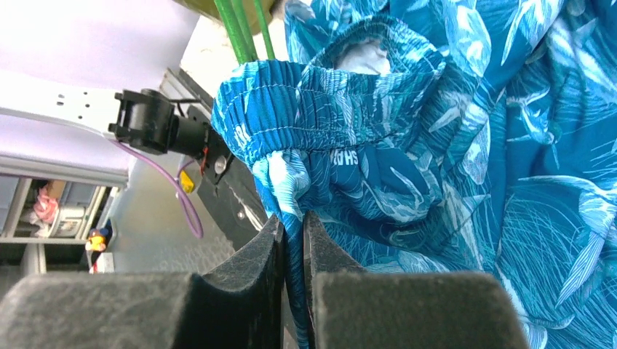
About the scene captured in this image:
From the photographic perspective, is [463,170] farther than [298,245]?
Yes

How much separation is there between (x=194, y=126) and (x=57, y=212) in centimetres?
225.9

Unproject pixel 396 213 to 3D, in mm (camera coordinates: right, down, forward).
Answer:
(59, 25, 215)

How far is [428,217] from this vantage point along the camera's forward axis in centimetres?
26.3

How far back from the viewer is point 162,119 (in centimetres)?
46.9

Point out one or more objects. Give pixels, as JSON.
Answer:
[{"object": "green hanger bars", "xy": [243, 30]}]

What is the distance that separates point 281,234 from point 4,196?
2.538 meters

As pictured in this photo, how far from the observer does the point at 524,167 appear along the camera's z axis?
239 millimetres

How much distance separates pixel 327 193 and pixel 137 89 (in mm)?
714

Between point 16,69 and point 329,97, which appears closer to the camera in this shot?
point 329,97

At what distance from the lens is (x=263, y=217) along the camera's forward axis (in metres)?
0.435

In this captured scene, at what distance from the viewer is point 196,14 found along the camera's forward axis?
0.708 metres

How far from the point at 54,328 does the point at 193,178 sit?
1.889 feet

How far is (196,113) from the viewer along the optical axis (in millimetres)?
600

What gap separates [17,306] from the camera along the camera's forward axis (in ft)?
0.103

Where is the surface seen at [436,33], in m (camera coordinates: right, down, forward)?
(0.116, -0.132, 0.287)

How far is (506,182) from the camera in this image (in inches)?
9.49

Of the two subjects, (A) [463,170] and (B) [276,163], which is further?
(A) [463,170]
